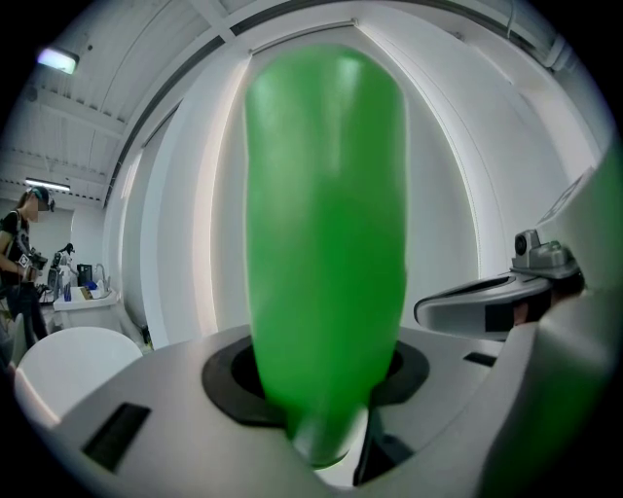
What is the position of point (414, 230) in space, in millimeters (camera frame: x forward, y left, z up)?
(274, -215, 36)

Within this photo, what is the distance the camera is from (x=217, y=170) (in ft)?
1.489

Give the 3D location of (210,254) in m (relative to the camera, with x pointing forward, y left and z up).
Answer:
(0.435, 0.340, -0.025)

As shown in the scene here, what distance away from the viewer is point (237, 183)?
0.420m

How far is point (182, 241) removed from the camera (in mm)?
355

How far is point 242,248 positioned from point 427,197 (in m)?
0.484

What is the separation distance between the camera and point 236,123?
45.6 cm

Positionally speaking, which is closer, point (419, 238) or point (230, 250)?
point (419, 238)

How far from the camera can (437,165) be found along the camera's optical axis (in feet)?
0.842

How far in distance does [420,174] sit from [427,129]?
0.150 meters

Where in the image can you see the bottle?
(326,234)

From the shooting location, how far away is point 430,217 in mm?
263

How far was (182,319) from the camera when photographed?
0.322m

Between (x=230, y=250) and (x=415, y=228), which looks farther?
(x=230, y=250)

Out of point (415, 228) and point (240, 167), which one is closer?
point (415, 228)

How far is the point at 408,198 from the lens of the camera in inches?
10.94

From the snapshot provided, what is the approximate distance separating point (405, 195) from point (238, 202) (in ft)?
1.461

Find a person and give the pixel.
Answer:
[18,264]
